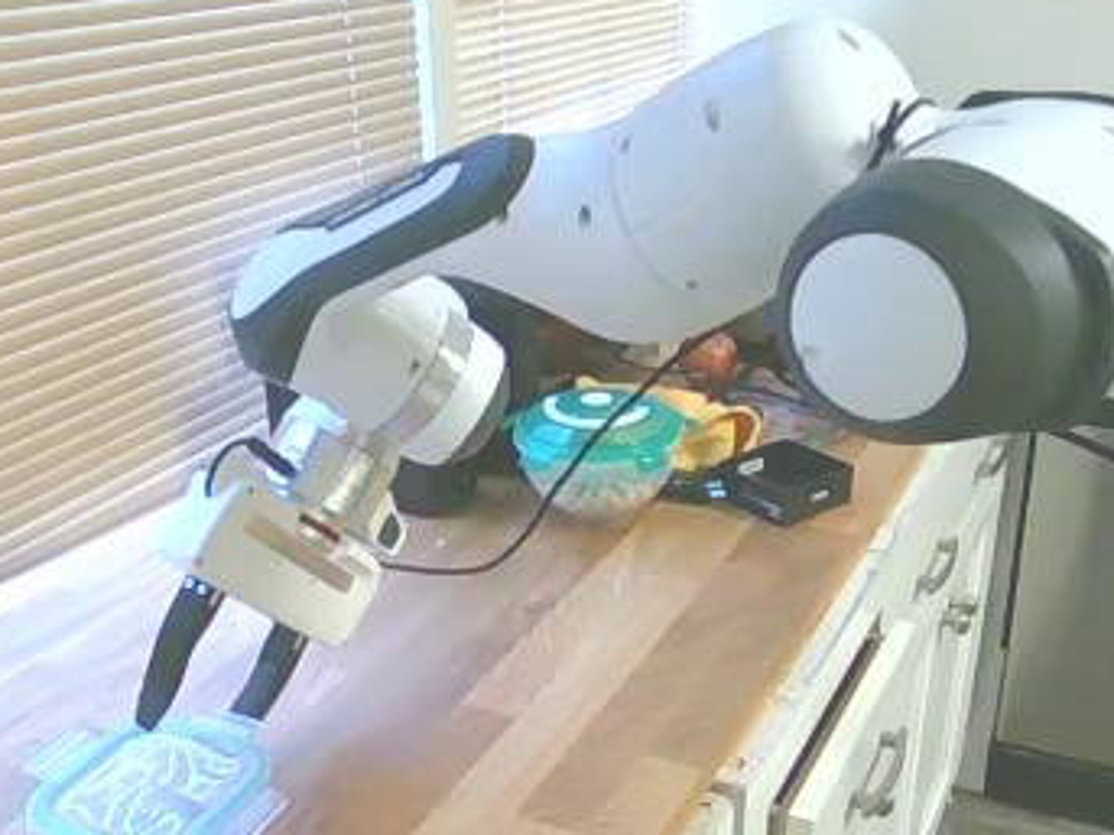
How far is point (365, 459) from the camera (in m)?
0.851
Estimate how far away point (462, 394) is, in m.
0.775
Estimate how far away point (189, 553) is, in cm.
78.5
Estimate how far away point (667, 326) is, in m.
0.624
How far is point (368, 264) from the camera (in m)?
0.677
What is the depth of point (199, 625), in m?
0.821
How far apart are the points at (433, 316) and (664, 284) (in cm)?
20.9
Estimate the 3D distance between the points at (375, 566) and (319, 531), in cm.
8.5
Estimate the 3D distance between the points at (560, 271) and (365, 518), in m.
0.295
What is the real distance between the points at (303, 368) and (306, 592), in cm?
19.4
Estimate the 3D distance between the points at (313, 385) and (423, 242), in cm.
14.2
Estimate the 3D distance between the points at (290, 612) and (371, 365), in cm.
20.8
